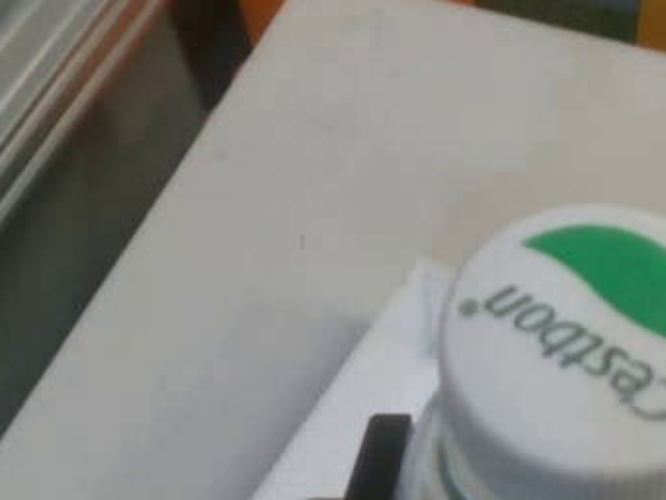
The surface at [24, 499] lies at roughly 58.0 cm from the camera.
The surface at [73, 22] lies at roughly 79.2 cm from the camera.
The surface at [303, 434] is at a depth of 52.5 cm.
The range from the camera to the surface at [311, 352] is 60.0 cm.
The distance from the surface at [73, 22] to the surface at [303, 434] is 39.0 cm.
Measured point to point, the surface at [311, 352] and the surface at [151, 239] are 11.6 cm apart.
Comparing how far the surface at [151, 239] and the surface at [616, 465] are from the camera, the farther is the surface at [151, 239].
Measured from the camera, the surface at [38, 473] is 58.5 cm away.
